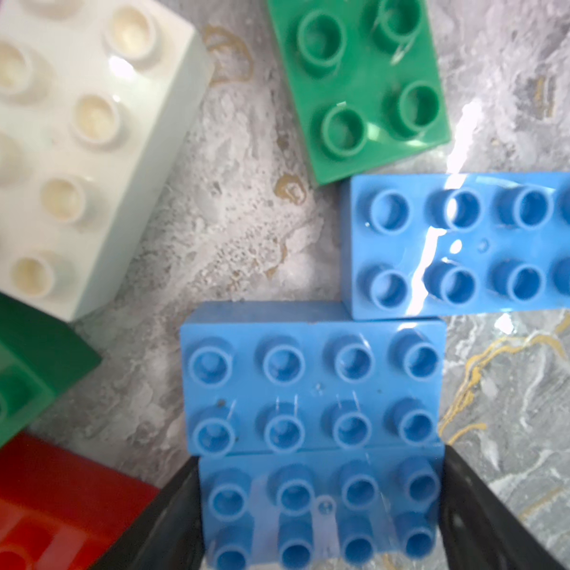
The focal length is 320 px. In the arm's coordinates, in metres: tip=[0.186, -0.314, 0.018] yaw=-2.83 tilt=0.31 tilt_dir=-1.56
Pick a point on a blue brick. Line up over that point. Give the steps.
Blue brick: pixel (322, 509)
Where the gripper would land: (325, 461)
Gap right in the image ~ -0.002 m
Gap up in the image ~ -0.003 m
Image right, in the arm's axes = (cos(yaw), sin(yaw)) = (cos(-2.83), sin(-2.83)) = (-0.952, -0.307)
Image up, in the arm's axes = (-sin(yaw), cos(yaw)) = (0.307, -0.952)
Move = gap right * image right + gap up * image up = -0.002 * (-0.952, -0.307) + (-0.003) * (0.307, -0.952) = (0.001, 0.003) m
Goal = tip + move = (0.186, -0.314) + (0.001, 0.003) = (0.187, -0.311) m
Distance to move = sqrt(0.001**2 + 0.003**2) = 0.003 m
Lined up before the move (within 0.02 m)? 0.003 < 0.02, so yes
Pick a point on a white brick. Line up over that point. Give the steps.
White brick: pixel (61, 153)
Where the gripper would land: (325, 461)
Gap right in the image ~ -0.054 m
Gap up in the image ~ 0.078 m
Image right, in the arm's axes = (cos(yaw), sin(yaw)) = (cos(-2.83), sin(-2.83)) = (-0.952, -0.307)
Image up, in the arm's axes = (-sin(yaw), cos(yaw)) = (0.307, -0.952)
Move = gap right * image right + gap up * image up = -0.054 * (-0.952, -0.307) + 0.078 * (0.307, -0.952) = (0.075, -0.058) m
Goal = tip + move = (0.186, -0.314) + (0.075, -0.058) = (0.261, -0.372) m
Distance to move = sqrt(0.075**2 + (-0.058)**2) = 0.095 m
Lined up before the move (within 0.02 m)? 0.095 >= 0.02, so no
